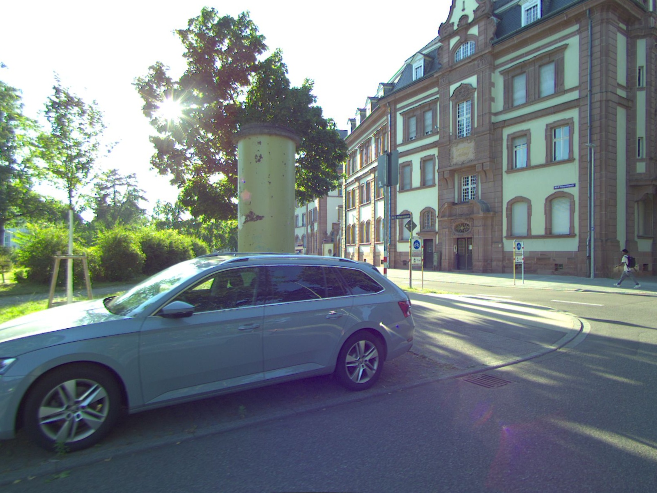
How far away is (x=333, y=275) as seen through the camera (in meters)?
4.68

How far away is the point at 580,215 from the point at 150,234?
24.6m

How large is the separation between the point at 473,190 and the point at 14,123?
90.9 feet

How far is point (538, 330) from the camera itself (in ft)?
26.0

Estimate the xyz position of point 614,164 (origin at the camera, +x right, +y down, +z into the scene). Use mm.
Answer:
(16770, -4632, 24273)

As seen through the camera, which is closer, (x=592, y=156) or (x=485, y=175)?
(x=592, y=156)

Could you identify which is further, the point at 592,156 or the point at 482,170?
the point at 482,170

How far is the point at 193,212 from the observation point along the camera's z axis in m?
18.1

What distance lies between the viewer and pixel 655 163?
83.2 ft

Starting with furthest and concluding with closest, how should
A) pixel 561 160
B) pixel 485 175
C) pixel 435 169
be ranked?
pixel 435 169
pixel 485 175
pixel 561 160

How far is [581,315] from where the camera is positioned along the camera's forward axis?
9.90m

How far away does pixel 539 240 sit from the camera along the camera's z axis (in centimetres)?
2608

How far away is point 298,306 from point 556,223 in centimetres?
2582

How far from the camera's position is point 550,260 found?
25521 mm

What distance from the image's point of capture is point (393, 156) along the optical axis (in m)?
7.28

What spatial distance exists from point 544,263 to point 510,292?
12.6 metres

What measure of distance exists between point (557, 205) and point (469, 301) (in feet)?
57.7

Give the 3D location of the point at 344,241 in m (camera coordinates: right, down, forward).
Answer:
(2.05, -0.66, 52.68)

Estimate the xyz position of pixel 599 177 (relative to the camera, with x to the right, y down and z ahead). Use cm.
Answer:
(1527, -374, 2328)

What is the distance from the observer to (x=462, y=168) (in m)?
30.8

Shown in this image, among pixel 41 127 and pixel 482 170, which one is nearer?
pixel 41 127

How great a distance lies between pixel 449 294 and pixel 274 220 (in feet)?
22.7

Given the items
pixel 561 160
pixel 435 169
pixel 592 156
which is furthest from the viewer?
pixel 435 169
